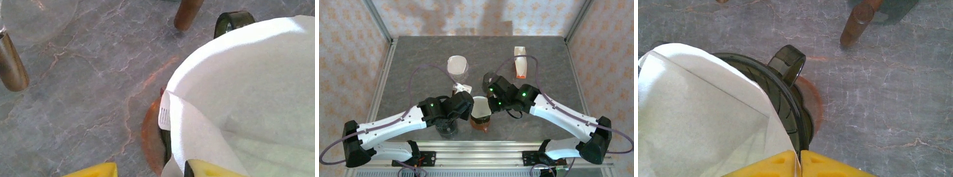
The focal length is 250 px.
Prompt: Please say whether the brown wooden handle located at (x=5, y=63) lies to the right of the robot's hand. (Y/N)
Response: N.

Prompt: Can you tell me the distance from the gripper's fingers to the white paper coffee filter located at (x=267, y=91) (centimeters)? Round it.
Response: Approximately 8 centimeters.

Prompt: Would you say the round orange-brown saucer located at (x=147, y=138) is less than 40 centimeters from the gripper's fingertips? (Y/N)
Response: Y.

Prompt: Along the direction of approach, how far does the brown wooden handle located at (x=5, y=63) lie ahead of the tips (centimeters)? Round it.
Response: Approximately 12 centimeters.

